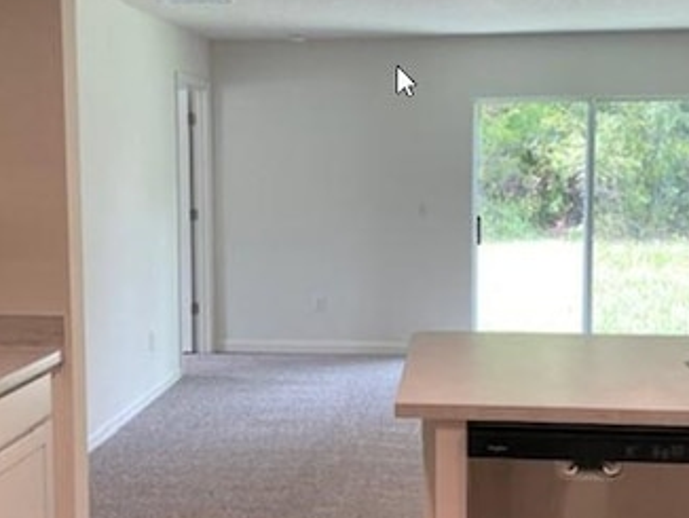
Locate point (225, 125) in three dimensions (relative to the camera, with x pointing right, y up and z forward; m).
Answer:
(-0.64, 0.72, 5.35)

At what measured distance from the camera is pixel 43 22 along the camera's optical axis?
2676 mm

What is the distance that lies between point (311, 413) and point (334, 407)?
0.52 ft

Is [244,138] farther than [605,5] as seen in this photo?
Yes

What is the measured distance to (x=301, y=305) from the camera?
19.0 ft

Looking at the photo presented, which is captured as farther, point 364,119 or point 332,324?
point 332,324

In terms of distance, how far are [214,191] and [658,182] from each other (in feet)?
15.6

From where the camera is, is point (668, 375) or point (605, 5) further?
point (605, 5)

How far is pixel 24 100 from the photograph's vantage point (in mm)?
2707

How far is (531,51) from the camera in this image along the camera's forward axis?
298 cm

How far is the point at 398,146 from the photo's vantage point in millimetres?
4380

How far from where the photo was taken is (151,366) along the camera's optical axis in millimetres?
5420

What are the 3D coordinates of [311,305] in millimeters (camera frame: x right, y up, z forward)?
(-191, -271, 5778)

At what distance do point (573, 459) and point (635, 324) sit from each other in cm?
65

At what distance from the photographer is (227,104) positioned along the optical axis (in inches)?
210

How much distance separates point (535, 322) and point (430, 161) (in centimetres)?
119

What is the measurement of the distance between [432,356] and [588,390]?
50 centimetres

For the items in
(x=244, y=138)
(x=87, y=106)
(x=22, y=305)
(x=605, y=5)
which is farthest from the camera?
(x=244, y=138)

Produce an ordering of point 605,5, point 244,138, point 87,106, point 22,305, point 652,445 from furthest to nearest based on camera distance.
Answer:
1. point 244,138
2. point 87,106
3. point 605,5
4. point 22,305
5. point 652,445

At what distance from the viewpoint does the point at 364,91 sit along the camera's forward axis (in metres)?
4.04

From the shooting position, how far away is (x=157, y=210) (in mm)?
5444

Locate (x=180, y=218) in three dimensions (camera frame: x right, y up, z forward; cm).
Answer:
(-100, 24, 603)

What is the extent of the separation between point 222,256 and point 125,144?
1.31 meters
